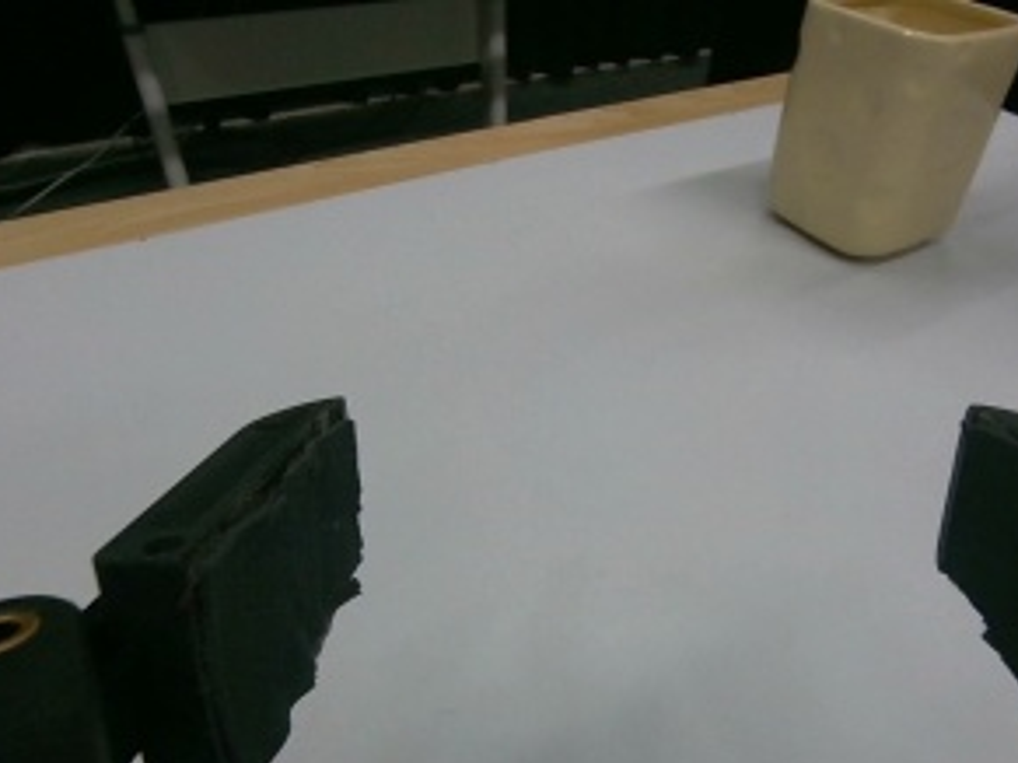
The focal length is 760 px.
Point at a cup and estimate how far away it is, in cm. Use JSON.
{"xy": [907, 61], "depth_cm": 32.6}
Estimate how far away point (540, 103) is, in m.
2.25
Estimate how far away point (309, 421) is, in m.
0.10
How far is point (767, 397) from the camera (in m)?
0.31
